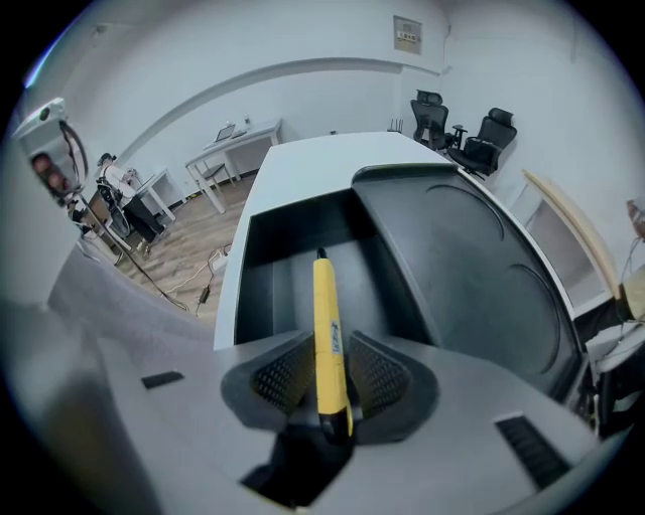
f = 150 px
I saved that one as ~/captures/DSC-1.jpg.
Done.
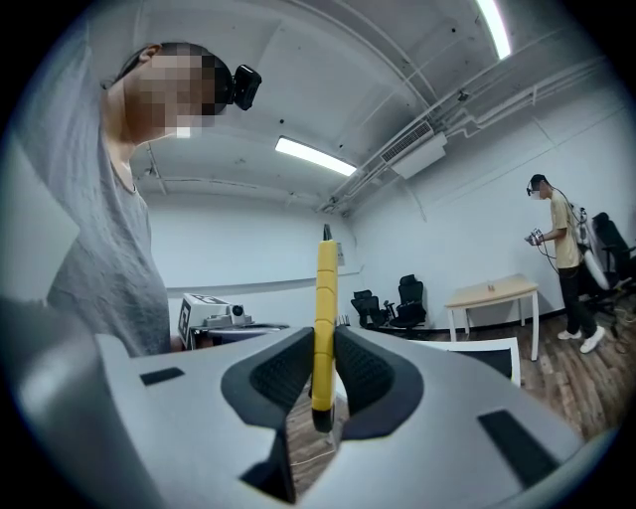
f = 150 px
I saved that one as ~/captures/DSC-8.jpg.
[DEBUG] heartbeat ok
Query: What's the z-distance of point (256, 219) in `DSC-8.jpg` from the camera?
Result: 2.61 meters
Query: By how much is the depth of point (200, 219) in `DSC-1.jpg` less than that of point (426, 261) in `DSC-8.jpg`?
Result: 0.64 meters
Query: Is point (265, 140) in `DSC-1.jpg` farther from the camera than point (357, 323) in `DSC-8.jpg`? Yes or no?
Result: no
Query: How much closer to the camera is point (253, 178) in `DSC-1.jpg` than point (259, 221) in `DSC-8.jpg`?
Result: 0.52 meters
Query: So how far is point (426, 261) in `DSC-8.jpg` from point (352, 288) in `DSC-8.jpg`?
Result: 1.68 meters
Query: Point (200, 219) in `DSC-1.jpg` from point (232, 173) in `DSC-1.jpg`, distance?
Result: 0.97 meters
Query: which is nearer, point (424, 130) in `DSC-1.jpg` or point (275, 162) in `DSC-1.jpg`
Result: point (275, 162) in `DSC-1.jpg`
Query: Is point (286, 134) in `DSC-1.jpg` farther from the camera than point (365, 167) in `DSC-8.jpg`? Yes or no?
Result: no
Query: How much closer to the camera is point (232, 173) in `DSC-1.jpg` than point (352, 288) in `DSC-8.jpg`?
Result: 1.27 meters
